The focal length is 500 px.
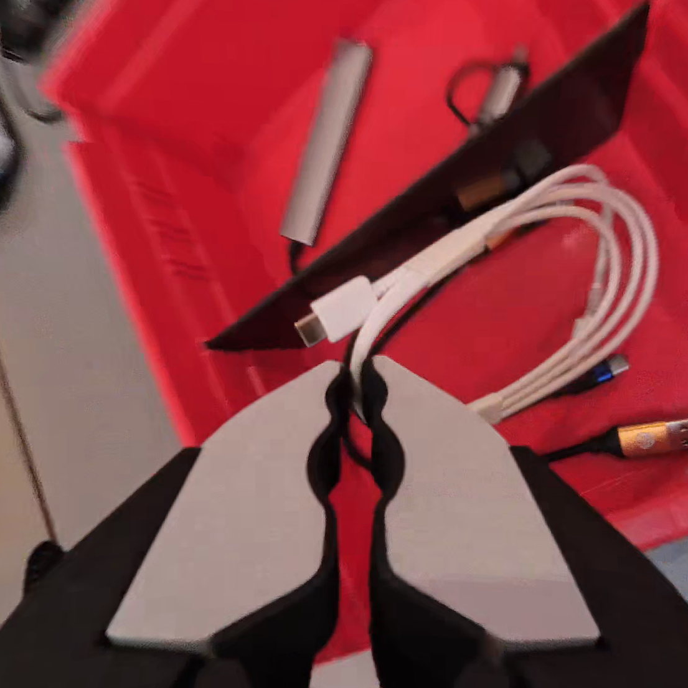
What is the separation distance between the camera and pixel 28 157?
440 millimetres

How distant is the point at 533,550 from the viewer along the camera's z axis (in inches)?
2.77

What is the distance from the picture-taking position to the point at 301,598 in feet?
0.212

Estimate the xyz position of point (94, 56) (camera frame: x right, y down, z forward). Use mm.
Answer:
(-112, -126, 248)

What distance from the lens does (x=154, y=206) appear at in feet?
0.864

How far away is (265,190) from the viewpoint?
317 mm

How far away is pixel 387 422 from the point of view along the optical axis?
0.327 ft

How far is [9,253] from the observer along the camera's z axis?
1.466 ft

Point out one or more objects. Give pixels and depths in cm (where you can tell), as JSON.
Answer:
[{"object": "black divider", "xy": [446, 200], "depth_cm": 21.2}, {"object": "white cable", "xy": [649, 261]}]

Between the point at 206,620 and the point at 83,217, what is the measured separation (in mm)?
404

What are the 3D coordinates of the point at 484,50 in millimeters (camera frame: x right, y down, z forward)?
(68, -138, 259)

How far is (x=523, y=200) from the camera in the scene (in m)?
0.168
